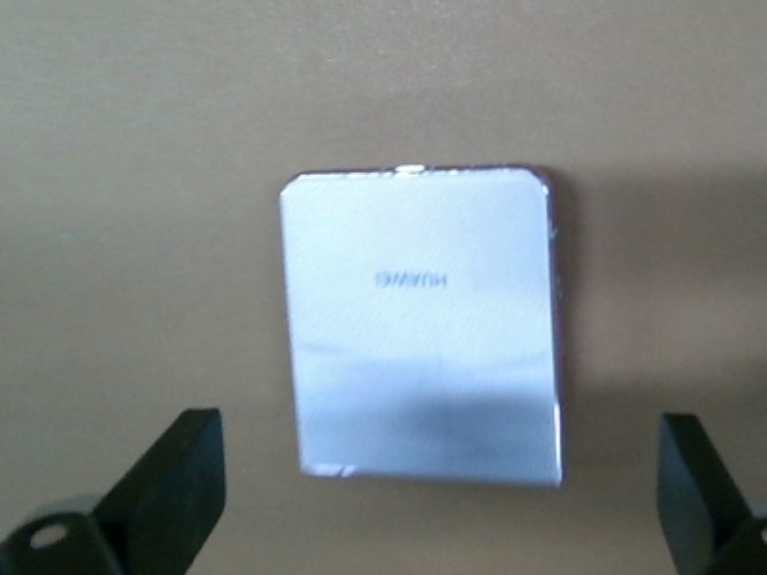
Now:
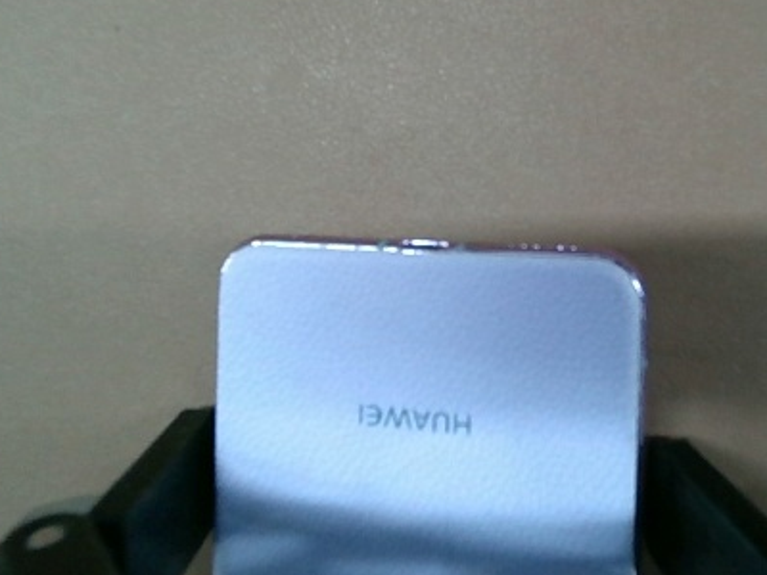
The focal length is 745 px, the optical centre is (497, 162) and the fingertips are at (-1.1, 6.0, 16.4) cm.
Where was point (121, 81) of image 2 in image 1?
[200, 74]
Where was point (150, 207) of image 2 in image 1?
[229, 159]
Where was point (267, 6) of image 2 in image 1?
[293, 16]
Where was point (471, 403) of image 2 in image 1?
[444, 268]
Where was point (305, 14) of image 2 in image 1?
[319, 19]
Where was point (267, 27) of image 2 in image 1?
[294, 31]
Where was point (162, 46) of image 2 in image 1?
[224, 49]
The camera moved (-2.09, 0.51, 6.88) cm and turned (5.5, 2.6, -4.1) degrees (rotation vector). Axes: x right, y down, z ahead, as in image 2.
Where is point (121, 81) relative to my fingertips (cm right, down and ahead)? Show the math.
Match in image 1: (200, 74)
Lens distortion: small
Corrected for the turn = (200, 74) rotated by (-5.5, -2.6, 4.1) degrees = (167, 122)
Shift in x = 167 - 121 = 46 px
Pixels from centre = 167 - 497 = -330 px
Depth = (focal length · move right - pixels from centre · move ahead) / shift = (745 · (-2.09) - (-330) · 6.88) / 46 = (-1557.05 - (-2270.4)) / 46 = 713.35 / 46 = 15.5 cm
Right of the camera = (x - centre x) · depth / focal length = (121 - 497) · 15.5 / 745 = -7.8 cm
Down from the camera = (y - centre y) · depth / focal length = (81 - 162) · 15.5 / 745 = -1.7 cm
From the fingertips = (right, down, depth) - fingertips = (-7.8, -1.7, 15.5) - (-1.1, 6.0, 16.4) = (-6.7, -7.7, -0.9) cm
Would closing now pinch that exact spot? no
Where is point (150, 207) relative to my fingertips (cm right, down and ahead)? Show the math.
Match in image 1: (229, 159)
Lens distortion: small
Corrected for the turn = (229, 159) rotated by (-5.5, -2.6, 4.1) degrees = (188, 210)
Shift in x = 188 - 150 = 38 px
Pixels from centre = 188 - 497 = -309 px
Depth = (focal length · move right - pixels from centre · move ahead) / shift = (745 · (-2.09) - (-309) · 6.88) / 38 = (-1557.05 - (-2125.92)) / 38 = 568.87 / 38 = 15.0 cm
Right of the camera = (x - centre x) · depth / focal length = (150 - 497) · 15.0 / 745 = -7.0 cm
Down from the camera = (y - centre y) · depth / focal length = (207 - 162) · 15.0 / 745 = 0.9 cm
From the fingertips = (right, down, depth) - fingertips = (-7.0, 0.9, 15.0) - (-1.1, 6.0, 16.4) = (-5.9, -5.1, -1.4) cm
Would closing now pinch that exact spot? no
